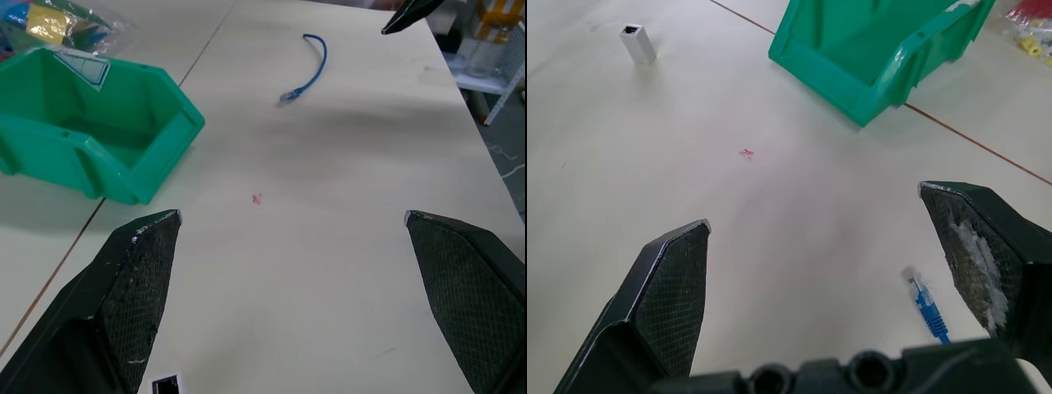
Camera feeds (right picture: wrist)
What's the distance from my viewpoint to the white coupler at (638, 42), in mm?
roughly 305 mm
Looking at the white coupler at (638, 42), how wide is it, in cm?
roughly 2.4 cm
